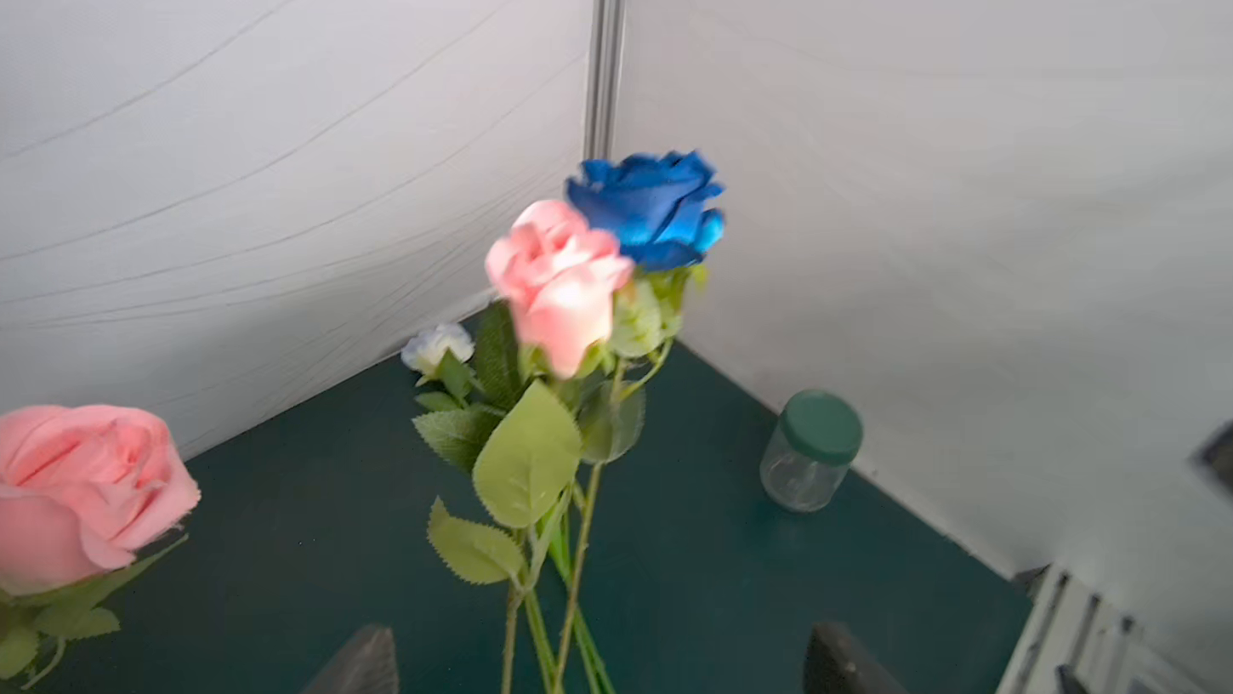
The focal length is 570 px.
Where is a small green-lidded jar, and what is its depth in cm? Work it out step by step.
Location: (813, 446)
Endpoints: (783, 506), (837, 397)
Apparent span = sqrt((837 - 783)^2 + (506 - 397)^2) = 122 px
Actual span: about 13.1 cm
Depth = focal length * actual span / apparent span = 570 * 13.1 / 122 = 61.2 cm
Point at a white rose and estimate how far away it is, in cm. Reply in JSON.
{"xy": [445, 340], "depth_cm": 74.1}
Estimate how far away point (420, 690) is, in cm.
50.3
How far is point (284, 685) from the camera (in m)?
0.499
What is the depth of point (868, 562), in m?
0.619
